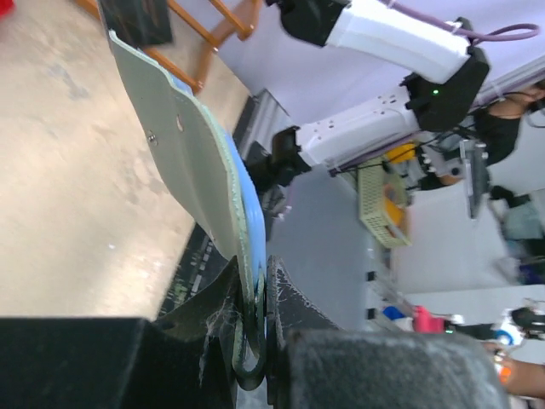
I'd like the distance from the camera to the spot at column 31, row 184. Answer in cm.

38.9 cm

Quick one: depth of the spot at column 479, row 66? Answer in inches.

15.6 in

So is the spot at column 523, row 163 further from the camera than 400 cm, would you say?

nope

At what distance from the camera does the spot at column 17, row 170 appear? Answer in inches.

15.1 in

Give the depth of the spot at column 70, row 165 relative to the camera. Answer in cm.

43.1 cm

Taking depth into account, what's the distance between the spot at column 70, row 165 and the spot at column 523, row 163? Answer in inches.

138.2 in

